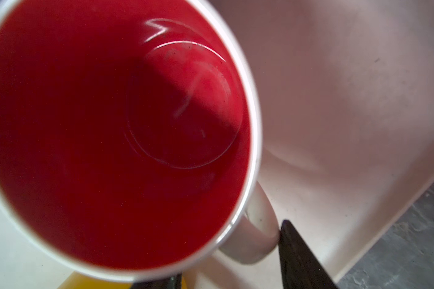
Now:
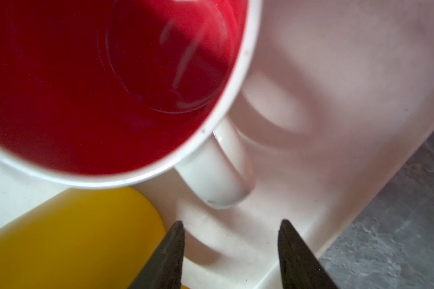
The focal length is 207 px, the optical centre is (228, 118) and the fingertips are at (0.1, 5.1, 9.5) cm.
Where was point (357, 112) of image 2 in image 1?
[347, 174]
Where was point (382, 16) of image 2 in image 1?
[370, 91]
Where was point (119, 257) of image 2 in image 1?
out of view
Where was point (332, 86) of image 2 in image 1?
[324, 151]
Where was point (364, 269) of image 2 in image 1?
out of view
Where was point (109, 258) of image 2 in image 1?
out of view
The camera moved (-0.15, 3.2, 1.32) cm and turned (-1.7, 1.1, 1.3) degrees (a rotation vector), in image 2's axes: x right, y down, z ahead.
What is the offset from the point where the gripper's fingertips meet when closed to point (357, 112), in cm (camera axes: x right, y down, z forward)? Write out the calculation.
Match in image 1: (347, 174)
Lens distortion: small
Without the rotation = (347, 174) rotated by (1.7, -1.1, -1.3) degrees = (342, 164)
Shift in y = 164 − 112 = 52 px
Pixels from centre = 164 − 118 = 46 px
Depth = (focal length × move down − pixels from centre × move ahead) / shift = (207 × 3.2 − 46 × 1.32) / 52 = (662.4 − 60.72) / 52 = 601.68 / 52 = 11.6 cm
Right of the camera = (x − centre x) × depth / focal length = (357 − 228) × 11.6 / 207 = 7.2 cm
Down from the camera = (y − centre y) × depth / focal length = (112 − 118) × 11.6 / 207 = -0.3 cm
From the fingertips = (right, down, depth) − fingertips = (7.2, -0.3, 11.6) − (0.1, 5.1, 9.5) = (7.1, -5.4, 2.1) cm
Between the fingers? no
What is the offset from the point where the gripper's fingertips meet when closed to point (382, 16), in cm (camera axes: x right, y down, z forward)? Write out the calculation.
Match in image 1: (370, 91)
Lens distortion: small
Without the rotation = (370, 91) rotated by (1.7, -1.1, -1.3) degrees = (364, 82)
Shift in y = 82 − 16 = 66 px
Pixels from centre = 82 − 118 = -36 px
Depth = (focal length × move down − pixels from centre × move ahead) / shift = (207 × 3.2 − (-36) × 1.32) / 66 = (662.4 − (-47.52)) / 66 = 709.92 / 66 = 10.8 cm
Right of the camera ≈ 8.1 cm
Down from the camera ≈ -5.0 cm
From the fingertips = (right, down, depth) − fingertips = (8.1, -5.0, 10.8) − (0.1, 5.1, 9.5) = (8.0, -10.1, 1.3) cm
Between the fingers? no
